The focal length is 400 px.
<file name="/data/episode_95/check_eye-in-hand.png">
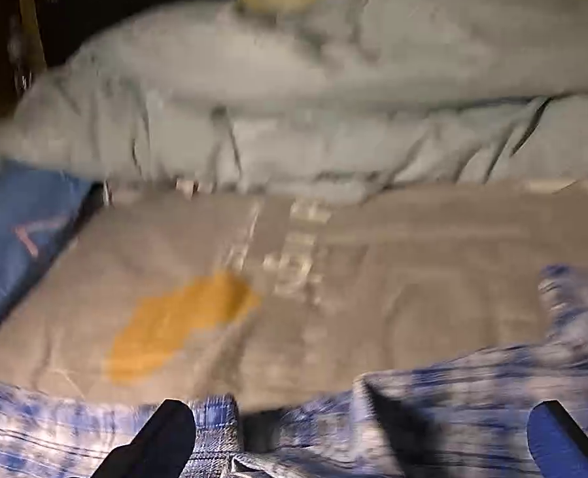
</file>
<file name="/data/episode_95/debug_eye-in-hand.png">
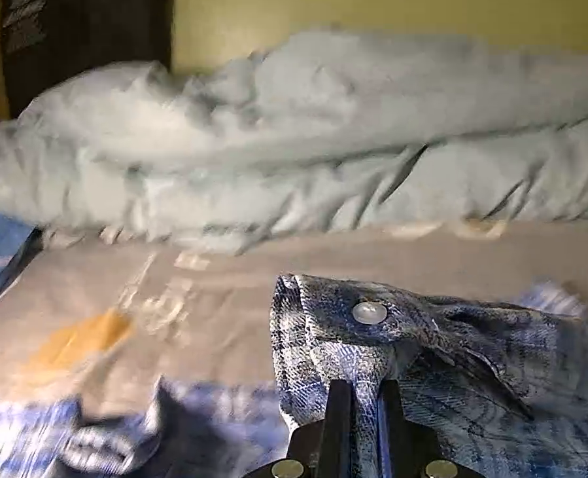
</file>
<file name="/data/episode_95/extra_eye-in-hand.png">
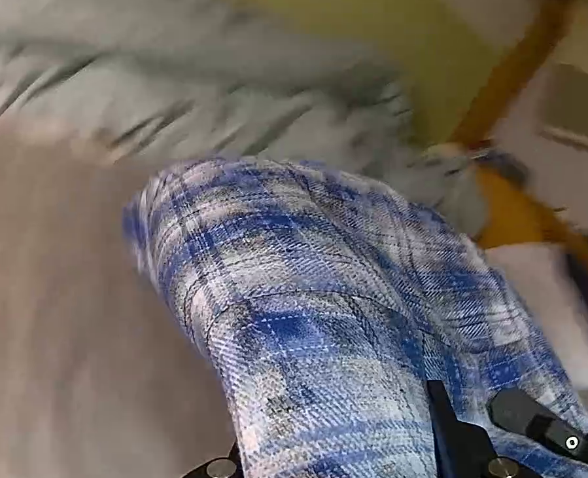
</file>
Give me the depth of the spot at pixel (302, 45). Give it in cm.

63.4

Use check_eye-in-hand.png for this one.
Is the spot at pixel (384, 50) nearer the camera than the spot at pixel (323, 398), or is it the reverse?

spot at pixel (323, 398)

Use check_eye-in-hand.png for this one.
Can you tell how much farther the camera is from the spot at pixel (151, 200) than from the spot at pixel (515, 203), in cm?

20.1

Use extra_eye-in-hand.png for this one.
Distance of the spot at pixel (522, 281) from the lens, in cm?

41.3

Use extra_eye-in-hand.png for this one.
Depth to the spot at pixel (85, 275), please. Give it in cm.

30.9

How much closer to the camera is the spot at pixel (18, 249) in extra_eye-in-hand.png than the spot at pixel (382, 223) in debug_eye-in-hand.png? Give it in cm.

20.0

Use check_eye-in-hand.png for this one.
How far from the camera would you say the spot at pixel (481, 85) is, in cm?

39.0

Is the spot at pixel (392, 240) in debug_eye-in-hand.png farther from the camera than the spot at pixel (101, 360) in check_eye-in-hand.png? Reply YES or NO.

YES

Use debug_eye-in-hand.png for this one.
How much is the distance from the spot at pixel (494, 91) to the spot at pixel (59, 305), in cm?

62.9

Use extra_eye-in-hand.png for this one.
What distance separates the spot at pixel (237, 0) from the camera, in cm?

57.4

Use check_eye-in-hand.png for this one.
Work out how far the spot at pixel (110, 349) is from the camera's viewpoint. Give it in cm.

30.9

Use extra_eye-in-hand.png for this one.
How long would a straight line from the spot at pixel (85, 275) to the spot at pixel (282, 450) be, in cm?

29.6

